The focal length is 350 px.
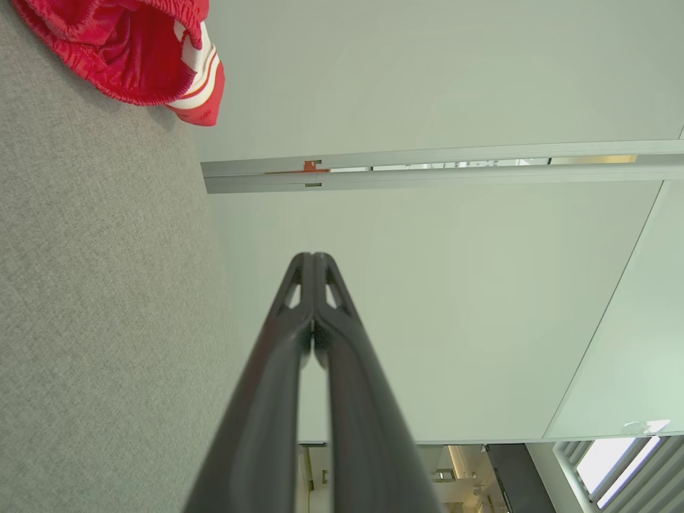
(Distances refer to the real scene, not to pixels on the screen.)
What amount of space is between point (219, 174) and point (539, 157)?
66.0 centimetres

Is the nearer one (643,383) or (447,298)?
(447,298)

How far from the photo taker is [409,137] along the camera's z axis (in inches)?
27.48

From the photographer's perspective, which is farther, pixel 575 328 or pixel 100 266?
pixel 575 328

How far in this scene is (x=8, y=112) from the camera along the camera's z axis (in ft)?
0.457

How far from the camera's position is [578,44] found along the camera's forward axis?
619 mm

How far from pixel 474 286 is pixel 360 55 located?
599 millimetres

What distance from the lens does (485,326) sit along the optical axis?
3.199 ft

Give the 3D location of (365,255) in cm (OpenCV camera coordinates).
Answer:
(5.5, -0.5, 84.1)

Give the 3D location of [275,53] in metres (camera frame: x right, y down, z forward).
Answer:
(-0.119, -0.371, 0.603)

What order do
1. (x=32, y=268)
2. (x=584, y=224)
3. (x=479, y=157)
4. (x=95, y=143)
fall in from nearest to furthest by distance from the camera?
1. (x=32, y=268)
2. (x=95, y=143)
3. (x=479, y=157)
4. (x=584, y=224)

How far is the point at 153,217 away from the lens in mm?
267

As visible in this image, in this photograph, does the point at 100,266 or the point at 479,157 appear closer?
the point at 100,266

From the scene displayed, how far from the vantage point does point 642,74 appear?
650mm

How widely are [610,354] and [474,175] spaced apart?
29.88 inches

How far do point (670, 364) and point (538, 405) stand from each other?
0.381 metres

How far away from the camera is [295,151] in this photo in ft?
2.296

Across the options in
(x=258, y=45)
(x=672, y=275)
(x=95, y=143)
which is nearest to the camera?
(x=95, y=143)

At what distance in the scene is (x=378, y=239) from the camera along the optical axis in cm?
81.9

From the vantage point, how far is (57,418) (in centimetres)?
16.9

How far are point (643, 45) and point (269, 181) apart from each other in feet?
2.360

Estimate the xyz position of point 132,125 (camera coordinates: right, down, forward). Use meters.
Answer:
(-0.156, -0.099, 0.239)

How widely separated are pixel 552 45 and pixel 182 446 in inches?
31.90
